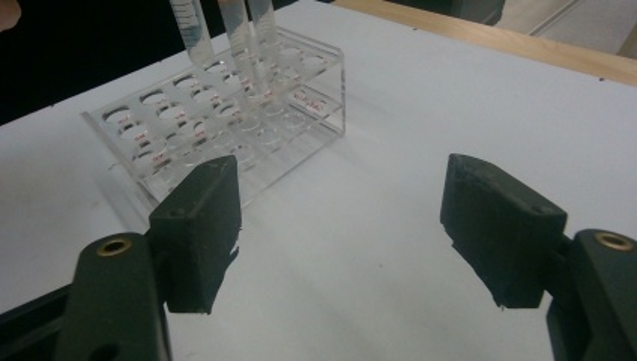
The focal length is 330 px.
How far back from the lens is point (370, 94)?
a. 0.509 m
b. 0.314 m
b
How much more remote from the camera is point (478, 21) than point (274, 213)?
a. 1.360 m
b. 2.098 m
c. 3.236 m
a
What is the depth value of point (609, 200)?
a. 0.056 m
b. 0.108 m
c. 0.208 m
c
Tell which is farther away: point (557, 57) or point (116, 259).
a. point (557, 57)
b. point (116, 259)
a
